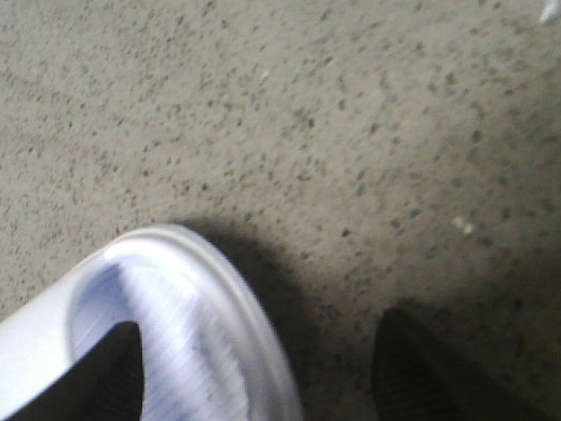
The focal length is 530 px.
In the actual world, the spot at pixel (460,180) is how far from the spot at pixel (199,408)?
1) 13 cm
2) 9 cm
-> 2)
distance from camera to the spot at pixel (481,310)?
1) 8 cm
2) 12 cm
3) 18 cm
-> 2)
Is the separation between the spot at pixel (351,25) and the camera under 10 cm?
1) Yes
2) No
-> 2)
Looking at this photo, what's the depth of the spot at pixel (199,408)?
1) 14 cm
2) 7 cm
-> 1)
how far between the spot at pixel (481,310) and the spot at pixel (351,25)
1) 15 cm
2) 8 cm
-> 2)
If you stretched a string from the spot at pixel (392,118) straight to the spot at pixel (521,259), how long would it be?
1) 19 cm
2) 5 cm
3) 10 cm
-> 2)
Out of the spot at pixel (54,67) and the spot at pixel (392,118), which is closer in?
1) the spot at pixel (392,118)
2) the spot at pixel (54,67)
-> 1)
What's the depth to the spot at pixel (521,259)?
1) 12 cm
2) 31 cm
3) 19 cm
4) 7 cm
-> 1)
